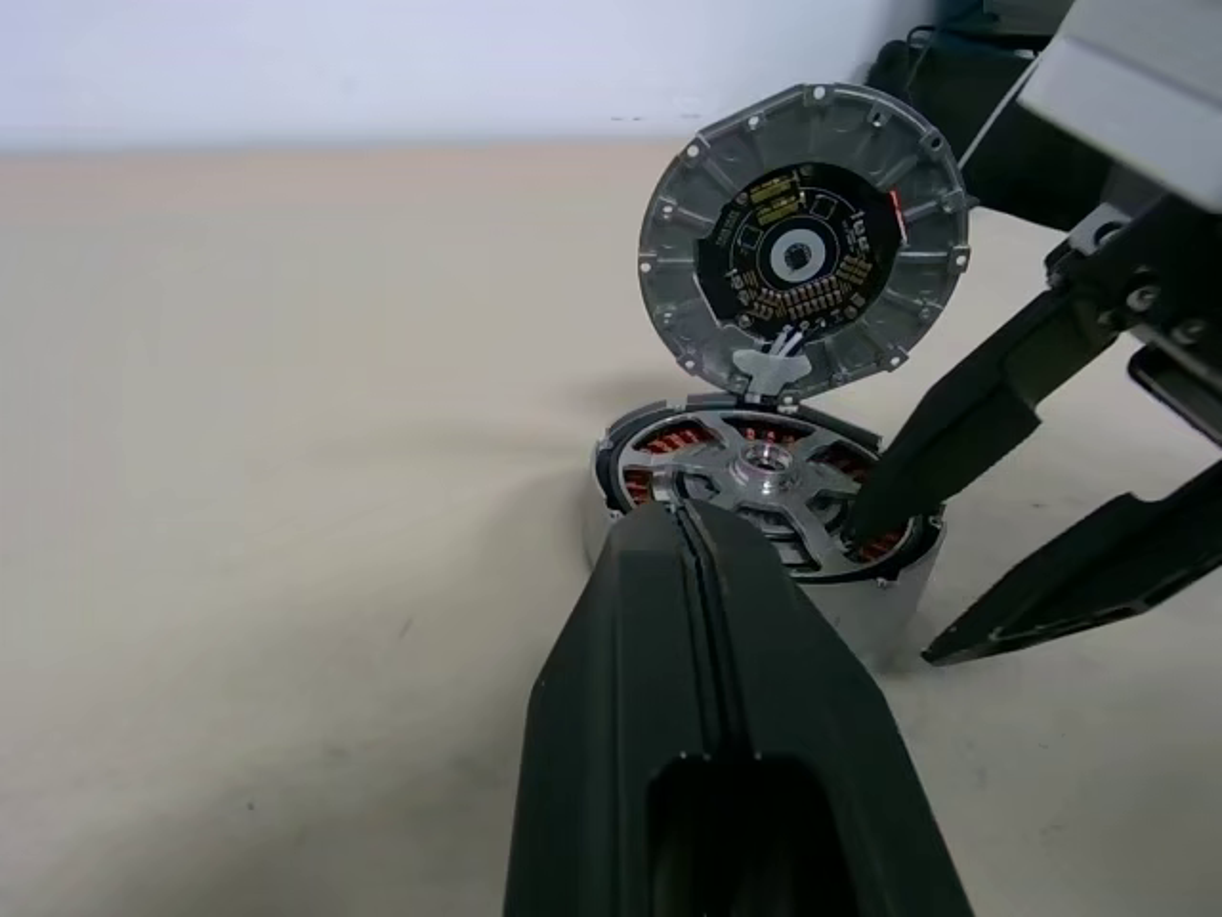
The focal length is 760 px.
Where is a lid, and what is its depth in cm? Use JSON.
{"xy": [804, 234], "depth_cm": 19.5}
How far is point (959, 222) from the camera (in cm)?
18.4
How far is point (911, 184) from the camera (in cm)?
18.2
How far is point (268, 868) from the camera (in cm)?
12.4
